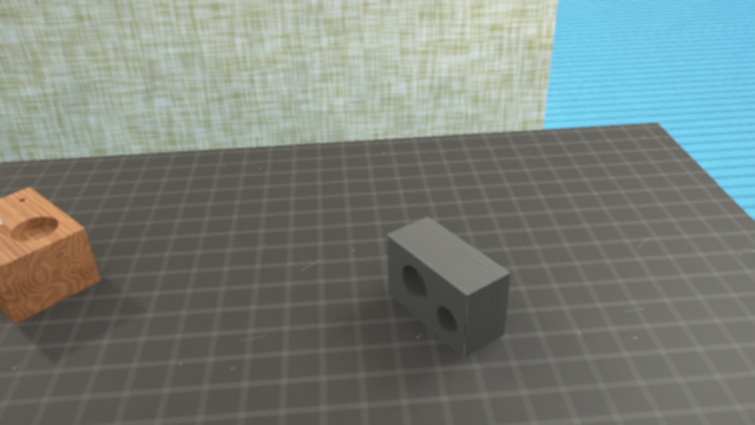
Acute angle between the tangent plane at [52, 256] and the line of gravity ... 0°
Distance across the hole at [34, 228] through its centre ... 1 inch
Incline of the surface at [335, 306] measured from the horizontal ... 0°
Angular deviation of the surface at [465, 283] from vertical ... 89°
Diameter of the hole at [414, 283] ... 1 inch
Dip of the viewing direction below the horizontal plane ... 33°
